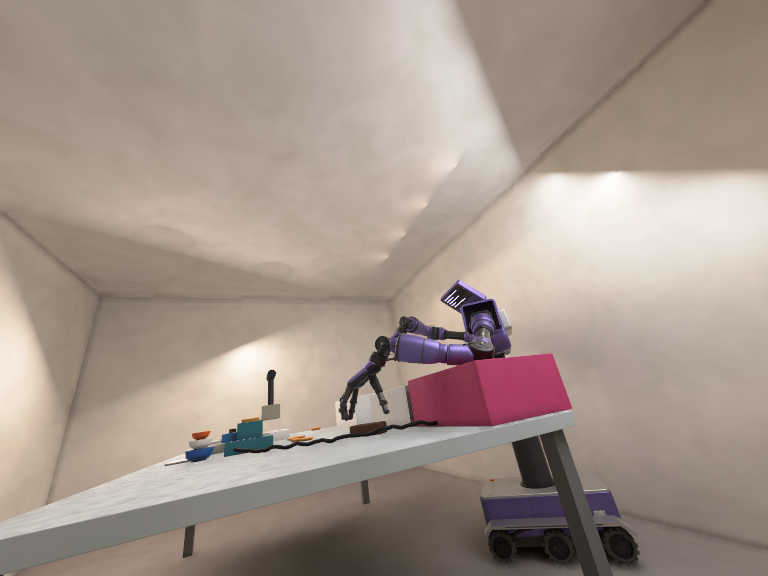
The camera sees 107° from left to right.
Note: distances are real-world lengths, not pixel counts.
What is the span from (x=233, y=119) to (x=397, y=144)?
1.062 meters

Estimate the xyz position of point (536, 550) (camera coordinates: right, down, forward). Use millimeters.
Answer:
(831, 1431, 1555)

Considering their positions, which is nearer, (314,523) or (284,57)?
(284,57)

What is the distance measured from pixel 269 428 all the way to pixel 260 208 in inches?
107.48

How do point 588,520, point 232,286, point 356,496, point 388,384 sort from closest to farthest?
point 588,520
point 356,496
point 232,286
point 388,384

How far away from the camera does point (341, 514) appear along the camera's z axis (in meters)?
2.576

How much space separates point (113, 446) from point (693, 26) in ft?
18.630

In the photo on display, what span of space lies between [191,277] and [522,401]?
3.661 metres

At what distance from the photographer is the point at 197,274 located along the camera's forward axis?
3.324 meters

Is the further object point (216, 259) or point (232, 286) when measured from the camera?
point (232, 286)

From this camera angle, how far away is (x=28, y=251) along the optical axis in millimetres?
2390

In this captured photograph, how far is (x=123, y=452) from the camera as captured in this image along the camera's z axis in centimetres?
301.3

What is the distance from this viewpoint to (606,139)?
193.4cm

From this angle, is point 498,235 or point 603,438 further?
point 498,235

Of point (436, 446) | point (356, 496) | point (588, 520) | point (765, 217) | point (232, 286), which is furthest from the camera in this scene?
point (232, 286)

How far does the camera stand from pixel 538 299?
2.369 m

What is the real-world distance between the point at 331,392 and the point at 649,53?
4396 mm

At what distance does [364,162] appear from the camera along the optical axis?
85.34 inches

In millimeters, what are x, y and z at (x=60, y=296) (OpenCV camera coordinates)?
(-3169, 83, 2794)

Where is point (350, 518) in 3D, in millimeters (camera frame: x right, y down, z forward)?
(-287, 1976, 2445)

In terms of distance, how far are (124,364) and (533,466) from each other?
13.856ft

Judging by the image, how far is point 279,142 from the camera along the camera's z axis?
1.912 metres

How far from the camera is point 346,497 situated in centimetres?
307.1
